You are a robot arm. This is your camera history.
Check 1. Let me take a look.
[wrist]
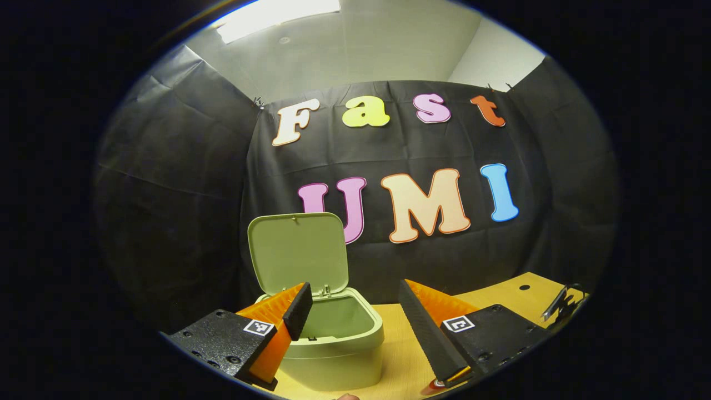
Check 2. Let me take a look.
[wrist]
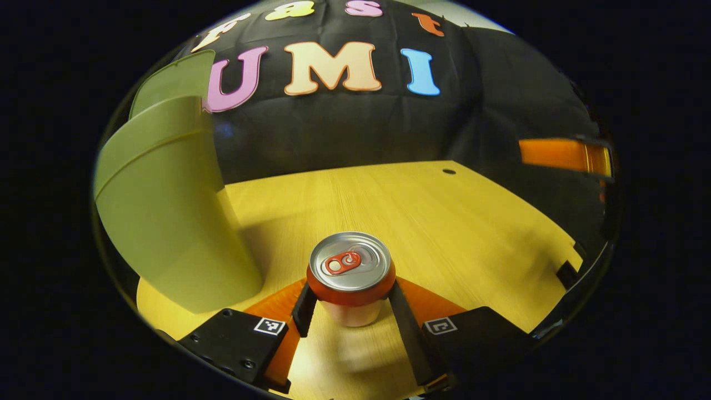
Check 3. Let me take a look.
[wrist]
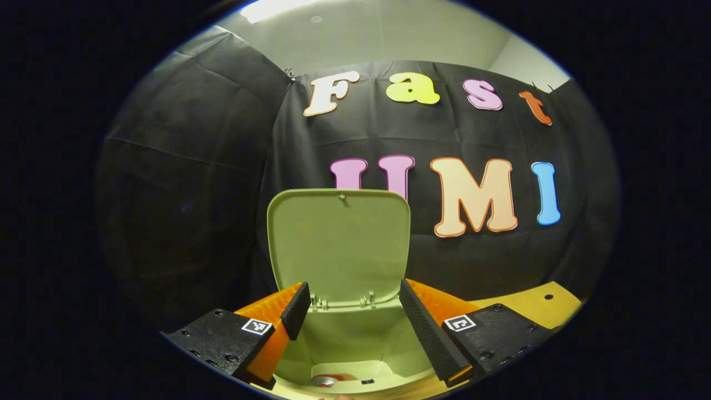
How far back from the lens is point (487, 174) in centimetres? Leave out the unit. 49.0
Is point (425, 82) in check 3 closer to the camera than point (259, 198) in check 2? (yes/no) No
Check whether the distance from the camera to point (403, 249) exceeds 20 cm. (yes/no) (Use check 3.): Yes
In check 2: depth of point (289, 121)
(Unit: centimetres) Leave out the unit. 52.1
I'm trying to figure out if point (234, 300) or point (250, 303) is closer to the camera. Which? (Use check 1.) point (234, 300)
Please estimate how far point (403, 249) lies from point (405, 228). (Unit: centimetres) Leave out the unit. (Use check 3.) 3.7
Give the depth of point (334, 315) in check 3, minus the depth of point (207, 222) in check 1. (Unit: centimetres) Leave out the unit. -28.2
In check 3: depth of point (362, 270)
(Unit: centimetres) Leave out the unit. 23.0
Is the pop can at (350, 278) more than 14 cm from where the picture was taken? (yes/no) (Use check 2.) No
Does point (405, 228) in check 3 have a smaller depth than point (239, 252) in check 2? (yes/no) No
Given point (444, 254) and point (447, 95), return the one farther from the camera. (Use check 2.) point (447, 95)
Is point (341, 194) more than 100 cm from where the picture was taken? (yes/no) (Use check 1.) No
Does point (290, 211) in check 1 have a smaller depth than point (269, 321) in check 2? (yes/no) No
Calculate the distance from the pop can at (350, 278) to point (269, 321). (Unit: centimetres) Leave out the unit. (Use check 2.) 5.9
